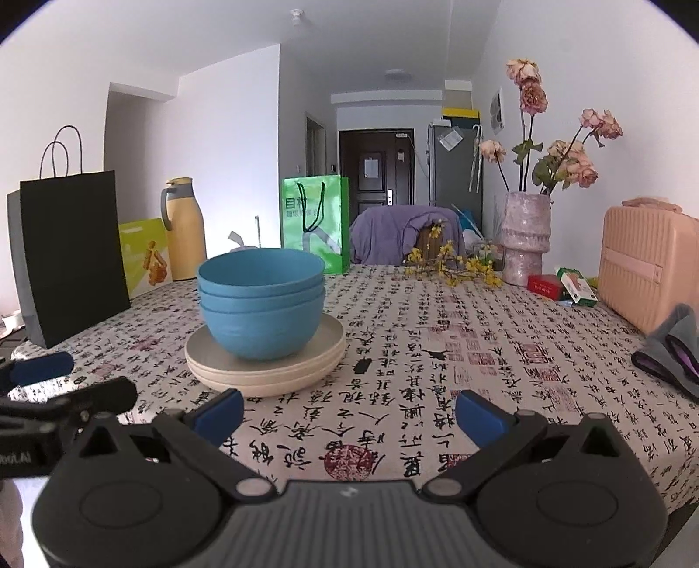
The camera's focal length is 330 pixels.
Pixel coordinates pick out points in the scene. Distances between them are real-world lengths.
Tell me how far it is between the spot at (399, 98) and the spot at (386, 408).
5.24 meters

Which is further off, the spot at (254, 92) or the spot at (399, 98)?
the spot at (399, 98)

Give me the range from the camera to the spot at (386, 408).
0.32 meters

